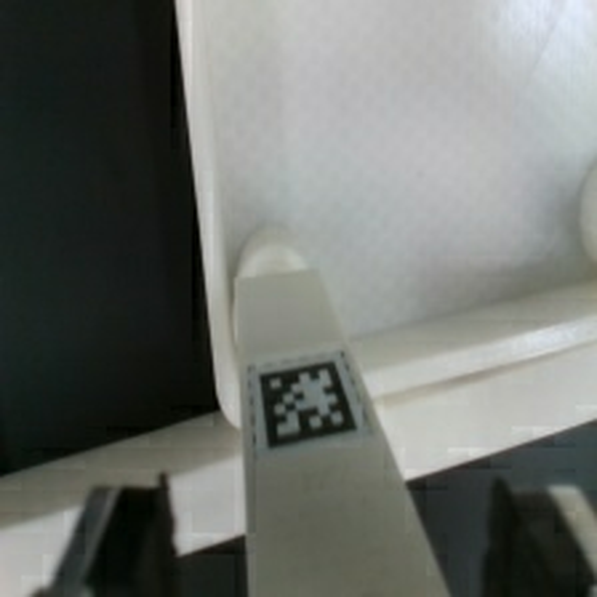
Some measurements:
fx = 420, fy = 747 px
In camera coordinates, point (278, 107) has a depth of 176mm.
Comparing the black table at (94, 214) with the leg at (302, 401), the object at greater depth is the black table.
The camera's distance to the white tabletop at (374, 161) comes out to 184mm.
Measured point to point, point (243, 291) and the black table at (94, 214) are 77mm apart.
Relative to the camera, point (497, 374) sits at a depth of 178mm.
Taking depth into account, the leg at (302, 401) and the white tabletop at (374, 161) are 101mm apart.
